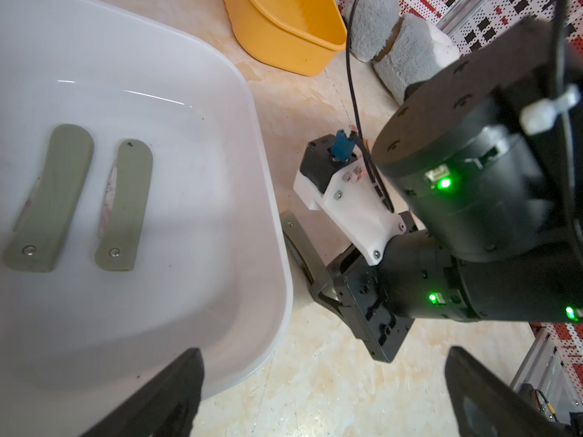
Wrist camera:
the yellow storage box at (291, 33) alignment move from the gripper axis: 3.7 cm to the left; 14.0 cm up
axial distance tip to the yellow storage box at (291, 33): 29.9 cm
left or right from the jaws to the white oblong plastic box at (71, 335): left
the white oblong plastic box at (71, 335) distance to camera: 15.3 cm
